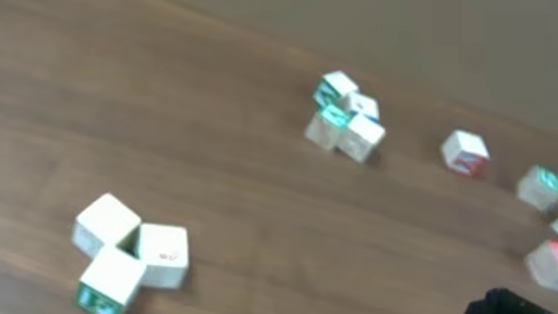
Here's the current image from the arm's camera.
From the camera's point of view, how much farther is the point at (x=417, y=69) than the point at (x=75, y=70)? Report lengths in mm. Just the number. 190
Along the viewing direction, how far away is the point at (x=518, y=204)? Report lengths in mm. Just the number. 566
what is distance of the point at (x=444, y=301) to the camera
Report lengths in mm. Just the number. 438
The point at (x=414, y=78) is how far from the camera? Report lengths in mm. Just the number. 652
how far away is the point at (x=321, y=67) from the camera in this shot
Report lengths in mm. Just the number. 605
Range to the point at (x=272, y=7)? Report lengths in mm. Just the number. 592
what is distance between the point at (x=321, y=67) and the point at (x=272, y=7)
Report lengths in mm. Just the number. 88
